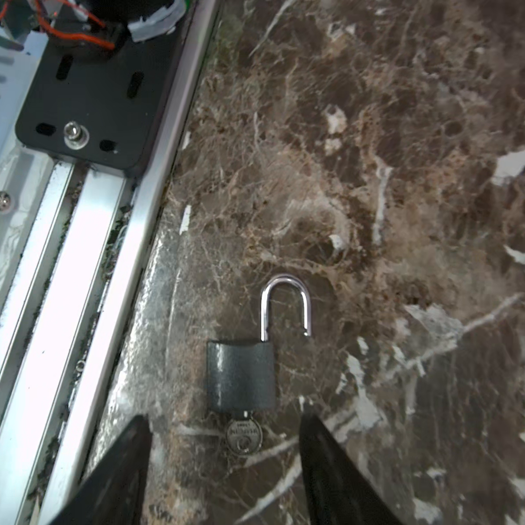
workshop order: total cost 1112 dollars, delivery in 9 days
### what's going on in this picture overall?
a grey padlock with its shackle open lies on a brown, marble-patterned surface, with a key in the bottom. silvery metal rails and a black plate run along the left side, and two dark gripper fingers poke in from the bottom edge.

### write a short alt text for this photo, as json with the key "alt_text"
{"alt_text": "an open padlock with a key in it on a brown marbled surface, beside a metal frame"}

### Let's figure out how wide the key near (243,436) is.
around 1.7 cm

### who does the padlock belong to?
i can't tell who owns it from the photo.

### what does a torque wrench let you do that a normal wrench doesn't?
it lets you tighten a bolt to a specific torque so you don't over- or under-tighten it.

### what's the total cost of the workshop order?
1112 dollars

